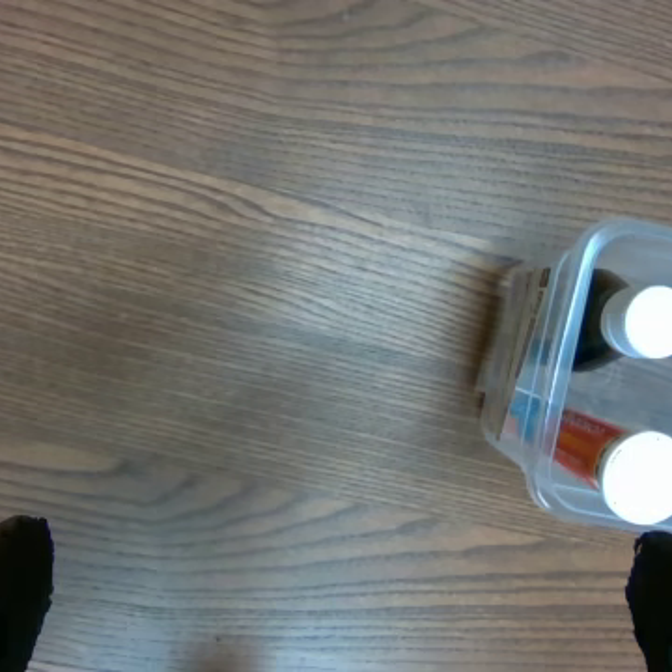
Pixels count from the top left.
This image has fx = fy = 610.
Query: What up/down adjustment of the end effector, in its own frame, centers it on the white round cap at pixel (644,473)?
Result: down by 6.8cm
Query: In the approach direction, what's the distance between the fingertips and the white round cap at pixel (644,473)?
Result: 10.4cm
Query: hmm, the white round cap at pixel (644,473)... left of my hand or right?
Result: right
